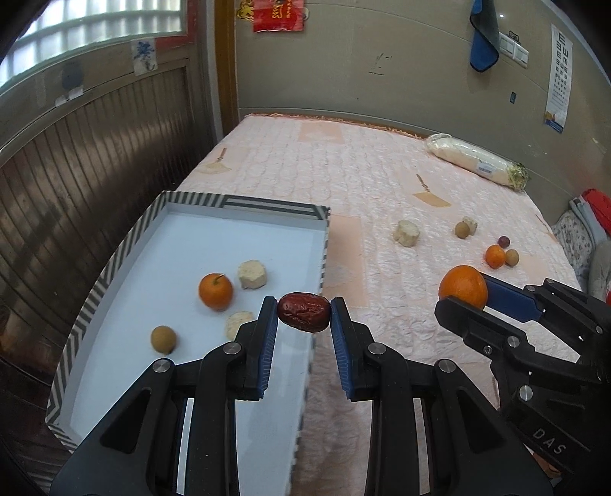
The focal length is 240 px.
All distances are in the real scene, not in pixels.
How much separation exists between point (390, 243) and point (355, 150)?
26.6 centimetres

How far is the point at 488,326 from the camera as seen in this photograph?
0.269 feet

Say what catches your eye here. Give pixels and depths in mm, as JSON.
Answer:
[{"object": "wrapped cabbage", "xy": [477, 160], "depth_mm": 420}, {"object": "pink quilted bed", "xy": [382, 183], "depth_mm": 370}, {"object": "striped tray", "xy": [115, 263], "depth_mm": 196}, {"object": "brown round fruit", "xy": [163, 338], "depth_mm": 162}, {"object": "wrinkled red date", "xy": [303, 312], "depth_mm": 112}, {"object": "dark red fruit", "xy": [503, 241], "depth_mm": 281}]

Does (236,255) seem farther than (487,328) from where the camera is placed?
Yes

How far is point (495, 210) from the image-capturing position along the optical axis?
0.360 m

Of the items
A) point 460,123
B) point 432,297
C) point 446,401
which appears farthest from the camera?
point 460,123

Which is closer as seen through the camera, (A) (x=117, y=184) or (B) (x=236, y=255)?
(B) (x=236, y=255)

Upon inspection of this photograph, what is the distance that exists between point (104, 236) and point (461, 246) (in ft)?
1.937

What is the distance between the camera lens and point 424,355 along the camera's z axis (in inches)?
7.20

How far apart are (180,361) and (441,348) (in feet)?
0.796

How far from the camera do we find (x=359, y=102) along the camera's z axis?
65.9cm

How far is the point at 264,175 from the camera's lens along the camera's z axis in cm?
36.3

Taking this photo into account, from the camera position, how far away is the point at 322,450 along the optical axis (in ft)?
0.426

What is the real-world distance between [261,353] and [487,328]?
0.341 feet

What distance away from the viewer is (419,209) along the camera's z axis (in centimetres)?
33.1

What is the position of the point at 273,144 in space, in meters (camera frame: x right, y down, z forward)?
(-0.060, -0.218, 0.452)

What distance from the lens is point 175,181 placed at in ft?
1.749

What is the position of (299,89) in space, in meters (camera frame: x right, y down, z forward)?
(-0.008, -0.531, 0.651)
